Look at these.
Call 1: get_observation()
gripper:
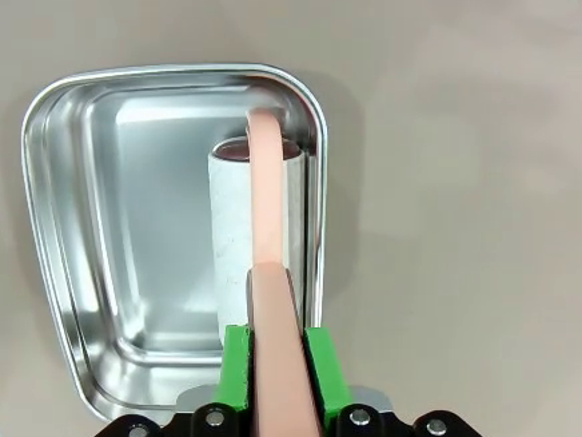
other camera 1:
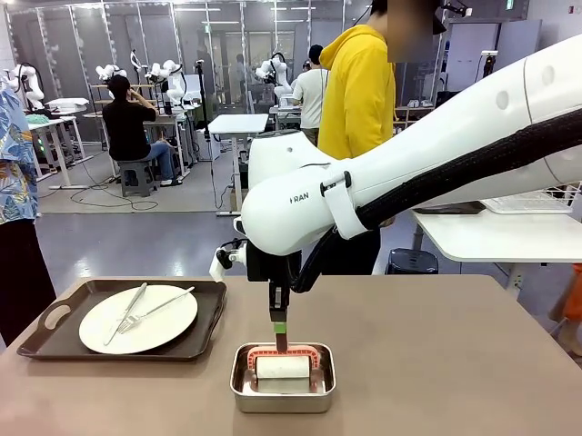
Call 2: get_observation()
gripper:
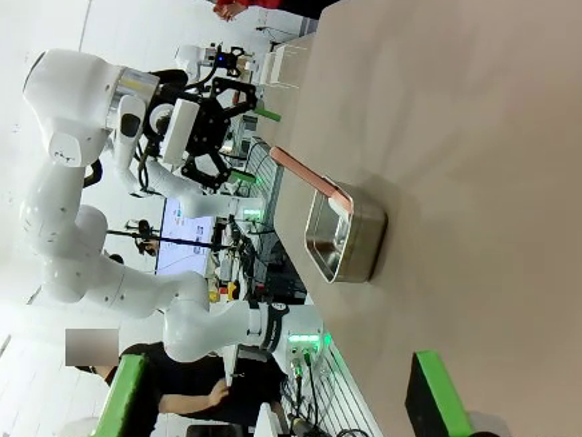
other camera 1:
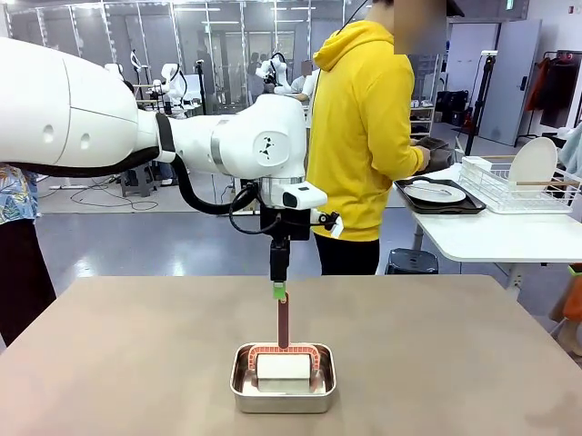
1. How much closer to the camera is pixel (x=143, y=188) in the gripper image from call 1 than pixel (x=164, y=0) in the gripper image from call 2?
321.9 centimeters
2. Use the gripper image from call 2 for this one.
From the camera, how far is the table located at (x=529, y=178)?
39.1 centimeters
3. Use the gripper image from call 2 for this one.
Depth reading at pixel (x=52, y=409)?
287.2 centimeters
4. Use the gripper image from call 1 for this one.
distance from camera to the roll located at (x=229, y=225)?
19.8 centimeters
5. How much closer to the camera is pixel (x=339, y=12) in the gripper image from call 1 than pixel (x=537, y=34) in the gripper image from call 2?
17.3 centimeters
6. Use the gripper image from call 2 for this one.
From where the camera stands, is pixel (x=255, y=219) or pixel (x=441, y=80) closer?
pixel (x=441, y=80)
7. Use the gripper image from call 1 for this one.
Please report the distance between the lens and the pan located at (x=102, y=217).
25.0 centimeters
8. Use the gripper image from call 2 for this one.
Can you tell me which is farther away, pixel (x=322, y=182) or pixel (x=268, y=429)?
pixel (x=268, y=429)
